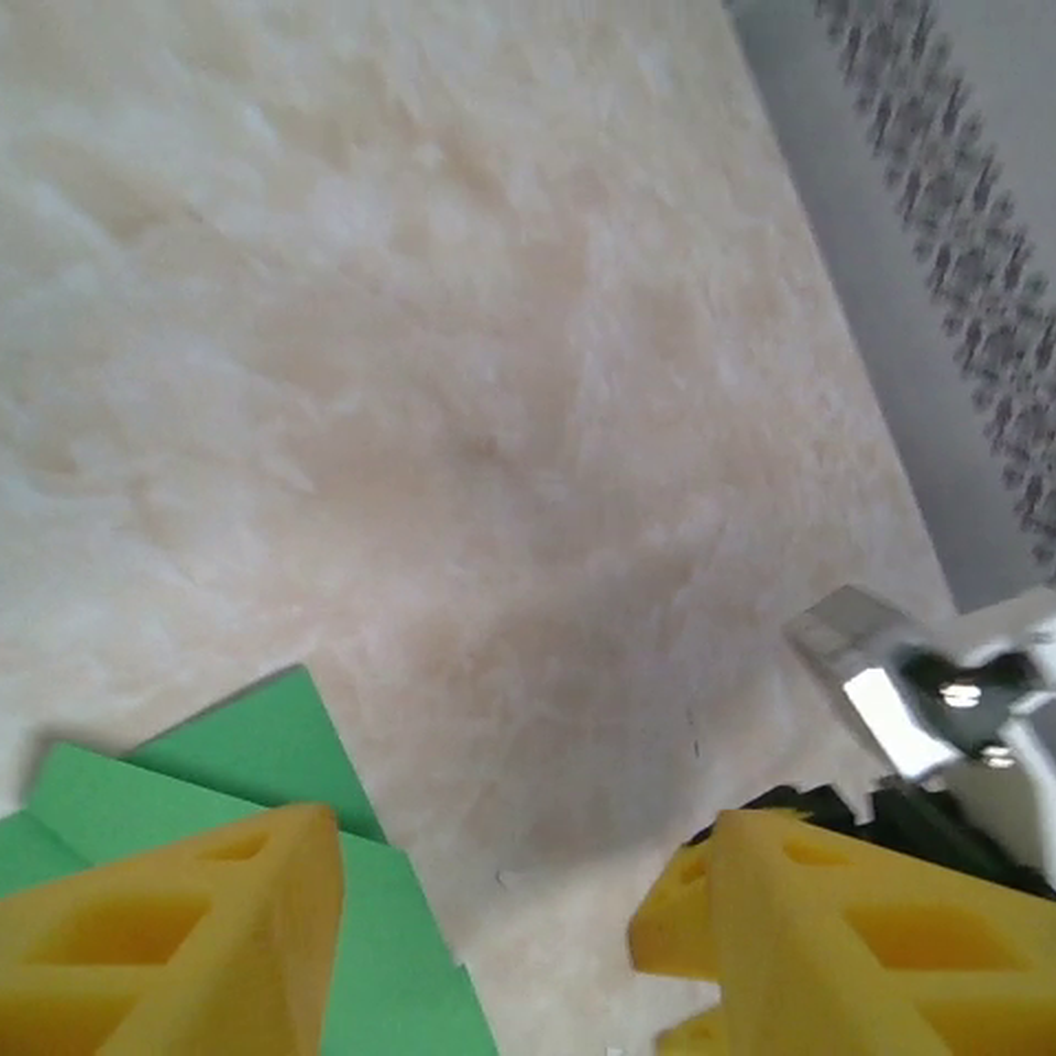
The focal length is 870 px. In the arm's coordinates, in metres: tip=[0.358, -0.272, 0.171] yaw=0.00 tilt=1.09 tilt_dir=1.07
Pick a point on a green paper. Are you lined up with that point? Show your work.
Green paper: at (265, 746)
Spot straight below the gripper: (64, 889)
Error right in the picture ~ 0.045 m
Error up in the picture ~ 0.039 m
Picture right, in the arm's axes = (cos(yaw), sin(yaw)) = (cos(0.00), sin(0.00)) = (1.000, 0.000)
Picture up, in the arm's axes = (-sin(yaw), cos(yaw)) = (0.000, 1.000)
Move = error right * picture right + error up * picture up = 0.045 * (1.000, 0.000) + 0.039 * (0.000, 1.000) = (0.045, 0.039) m
Target = tip + move = (0.358, -0.272) + (0.045, 0.039) = (0.403, -0.233) m
Length of the move = sqrt(0.045**2 + 0.039**2) = 0.060 m
Lined up (within 0.02 m)? 0.060 >= 0.02, so no
